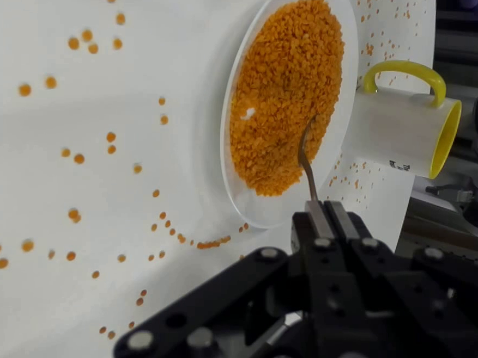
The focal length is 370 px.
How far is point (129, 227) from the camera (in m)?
0.204
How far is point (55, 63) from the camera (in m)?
0.148
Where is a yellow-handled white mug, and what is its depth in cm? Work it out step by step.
Position in the image: (402, 127)
Edge pixels: (390, 165), (421, 64)
Size in pixels = √((421 - 390)² + (165 - 64)²) = 106 px
True size ≈ 10.0 cm
Depth = focal length × true size / size in pixels = 370 × 10.0 / 106 = 34.9 cm
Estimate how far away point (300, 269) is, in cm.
12.1
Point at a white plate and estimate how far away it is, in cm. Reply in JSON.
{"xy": [264, 211], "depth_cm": 29.5}
